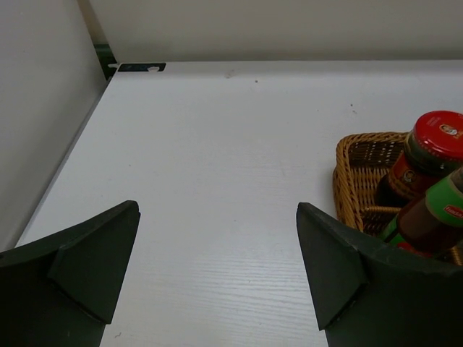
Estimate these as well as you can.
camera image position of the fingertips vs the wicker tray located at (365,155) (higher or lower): Lower
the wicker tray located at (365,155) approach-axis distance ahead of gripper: 21cm
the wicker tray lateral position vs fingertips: Right: 21cm
